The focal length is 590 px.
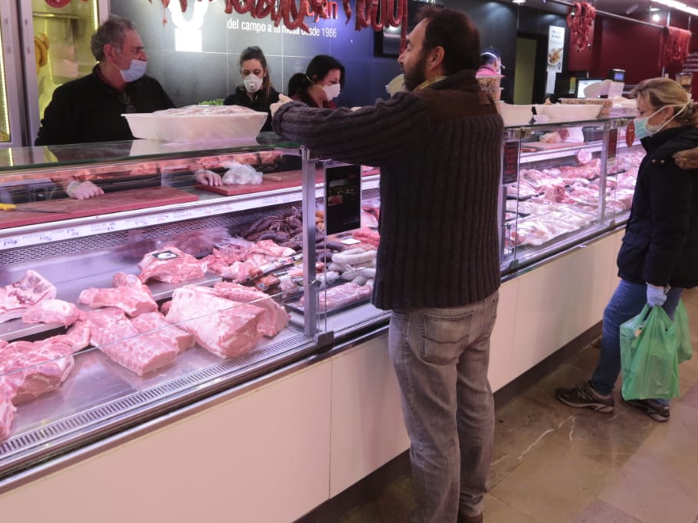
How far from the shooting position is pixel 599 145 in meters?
4.79

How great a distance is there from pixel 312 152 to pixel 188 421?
100cm

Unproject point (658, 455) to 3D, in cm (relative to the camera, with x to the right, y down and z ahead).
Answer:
(165, 102, 332)

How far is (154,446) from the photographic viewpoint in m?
1.84

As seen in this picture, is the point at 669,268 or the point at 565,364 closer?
the point at 669,268

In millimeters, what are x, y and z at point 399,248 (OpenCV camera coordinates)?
(181, -53, 2159)

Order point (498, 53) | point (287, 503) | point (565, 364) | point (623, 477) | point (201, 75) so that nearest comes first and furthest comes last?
point (287, 503) < point (623, 477) < point (565, 364) < point (201, 75) < point (498, 53)

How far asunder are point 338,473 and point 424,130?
4.85ft

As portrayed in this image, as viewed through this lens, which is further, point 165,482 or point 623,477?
point 623,477

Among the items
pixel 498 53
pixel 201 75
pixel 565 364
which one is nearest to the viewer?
pixel 565 364

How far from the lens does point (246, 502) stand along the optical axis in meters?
2.19

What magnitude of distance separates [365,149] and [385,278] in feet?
1.68

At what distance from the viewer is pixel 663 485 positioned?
3.07 m

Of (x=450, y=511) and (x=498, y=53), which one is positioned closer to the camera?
(x=450, y=511)

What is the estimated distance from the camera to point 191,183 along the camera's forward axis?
2.95m

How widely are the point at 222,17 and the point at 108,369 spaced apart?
188 inches

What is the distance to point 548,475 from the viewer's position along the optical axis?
10.2 feet

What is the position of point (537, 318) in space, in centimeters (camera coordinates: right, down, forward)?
(113, 33, 366)

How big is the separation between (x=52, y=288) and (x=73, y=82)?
6.15ft

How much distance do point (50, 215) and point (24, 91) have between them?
11.0 ft

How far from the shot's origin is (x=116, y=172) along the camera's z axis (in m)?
2.61

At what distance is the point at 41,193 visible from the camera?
2.55m

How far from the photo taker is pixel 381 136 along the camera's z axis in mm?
1904
